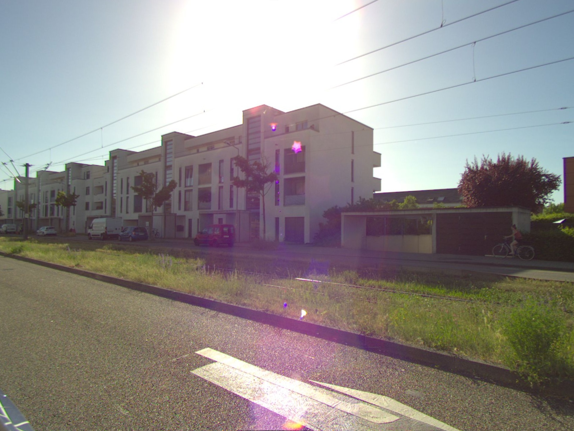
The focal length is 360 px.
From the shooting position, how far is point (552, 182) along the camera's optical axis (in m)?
24.5

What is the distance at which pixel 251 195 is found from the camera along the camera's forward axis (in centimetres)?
3584

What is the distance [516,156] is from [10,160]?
1659 inches

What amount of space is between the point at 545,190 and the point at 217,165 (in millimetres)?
29288

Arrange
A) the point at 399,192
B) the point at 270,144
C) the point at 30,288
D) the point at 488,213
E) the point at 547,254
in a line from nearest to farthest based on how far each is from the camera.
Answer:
1. the point at 30,288
2. the point at 547,254
3. the point at 488,213
4. the point at 270,144
5. the point at 399,192

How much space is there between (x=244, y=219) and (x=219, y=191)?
7831 millimetres

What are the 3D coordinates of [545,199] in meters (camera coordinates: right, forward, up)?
(17.39, 24.63, 1.05)

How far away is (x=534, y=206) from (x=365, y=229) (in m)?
11.0

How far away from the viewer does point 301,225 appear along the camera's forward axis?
31548mm

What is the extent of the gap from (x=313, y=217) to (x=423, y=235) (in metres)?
11.8

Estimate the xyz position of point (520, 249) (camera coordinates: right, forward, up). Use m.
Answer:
(11.07, 17.36, -1.58)

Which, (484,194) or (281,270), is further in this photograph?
(484,194)

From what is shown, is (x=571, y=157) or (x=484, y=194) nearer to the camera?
(x=571, y=157)

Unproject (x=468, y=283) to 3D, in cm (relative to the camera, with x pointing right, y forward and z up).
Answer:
(471, 947, -172)

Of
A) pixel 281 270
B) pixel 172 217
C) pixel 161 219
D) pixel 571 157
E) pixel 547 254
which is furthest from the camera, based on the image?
pixel 161 219

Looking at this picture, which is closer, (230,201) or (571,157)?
(571,157)

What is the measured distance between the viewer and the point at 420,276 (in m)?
10.8

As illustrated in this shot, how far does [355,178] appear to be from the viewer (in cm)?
3732

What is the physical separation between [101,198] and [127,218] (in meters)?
14.2

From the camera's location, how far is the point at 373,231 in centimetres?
2865

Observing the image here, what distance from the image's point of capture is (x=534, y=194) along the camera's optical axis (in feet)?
79.5

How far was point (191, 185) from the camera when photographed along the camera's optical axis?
140 ft

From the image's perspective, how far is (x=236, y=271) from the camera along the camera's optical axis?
443 inches
